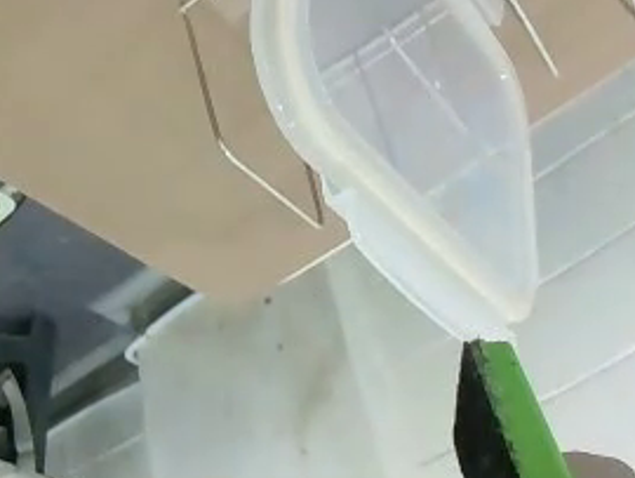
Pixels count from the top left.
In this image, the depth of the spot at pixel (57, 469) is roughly 2.26 metres.
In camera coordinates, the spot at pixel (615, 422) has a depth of 1.37 metres.
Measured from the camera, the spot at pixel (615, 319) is 1.44 metres away.
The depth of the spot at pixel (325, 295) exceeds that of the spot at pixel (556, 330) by 0.35 metres.
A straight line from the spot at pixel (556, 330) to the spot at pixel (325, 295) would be 0.54 metres long.
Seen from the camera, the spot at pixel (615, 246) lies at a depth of 1.48 metres.
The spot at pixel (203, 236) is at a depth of 0.49 metres.
